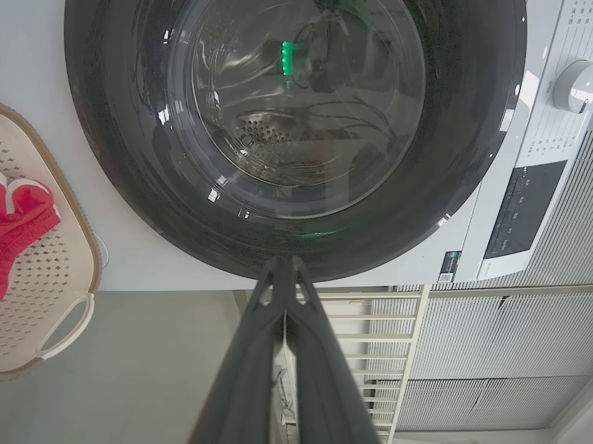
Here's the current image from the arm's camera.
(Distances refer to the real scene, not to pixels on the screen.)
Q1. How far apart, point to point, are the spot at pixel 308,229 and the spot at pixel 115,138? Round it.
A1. 29cm.

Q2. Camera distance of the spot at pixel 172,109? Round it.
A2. 41cm.

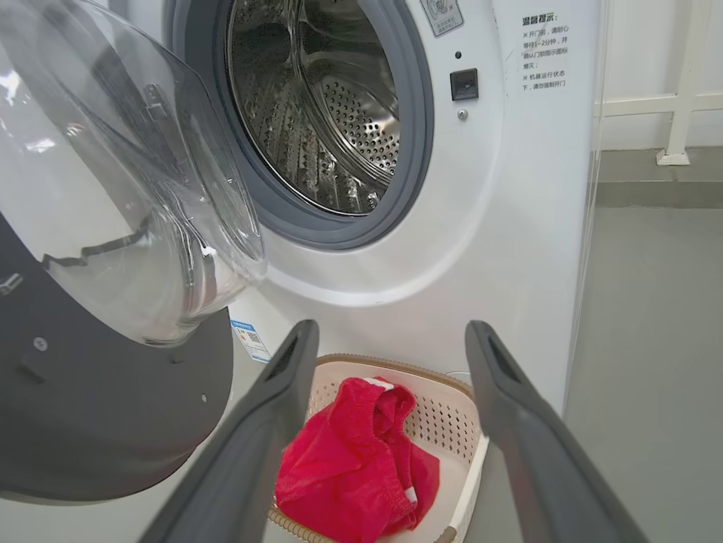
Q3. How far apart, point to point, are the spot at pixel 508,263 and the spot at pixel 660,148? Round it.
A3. 110cm.

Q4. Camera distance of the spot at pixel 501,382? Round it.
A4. 8cm.

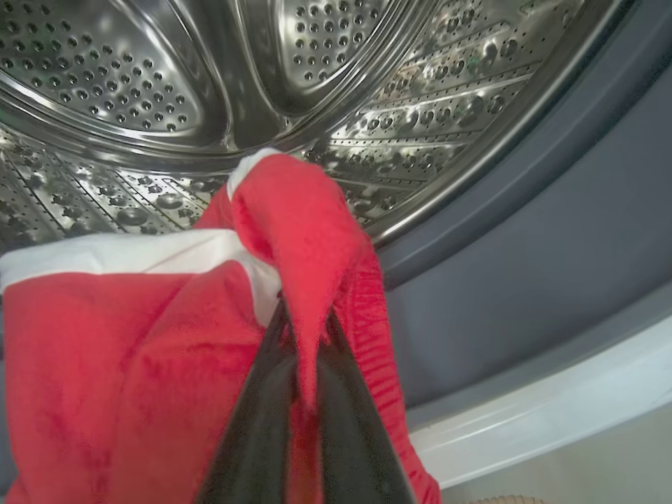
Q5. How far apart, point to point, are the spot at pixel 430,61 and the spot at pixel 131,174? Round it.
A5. 34cm.

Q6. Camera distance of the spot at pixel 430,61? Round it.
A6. 36cm.

